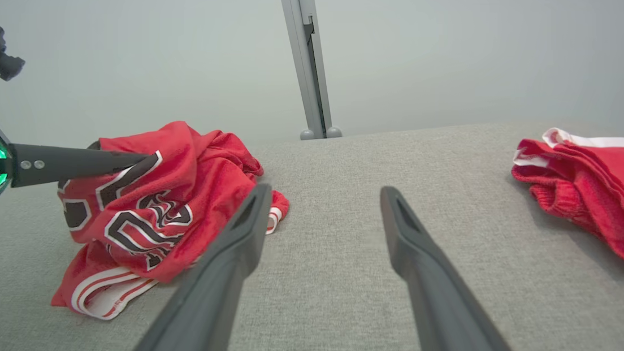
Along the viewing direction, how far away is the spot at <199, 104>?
The depth is 0.721m.
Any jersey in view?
yes
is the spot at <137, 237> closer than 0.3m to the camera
yes
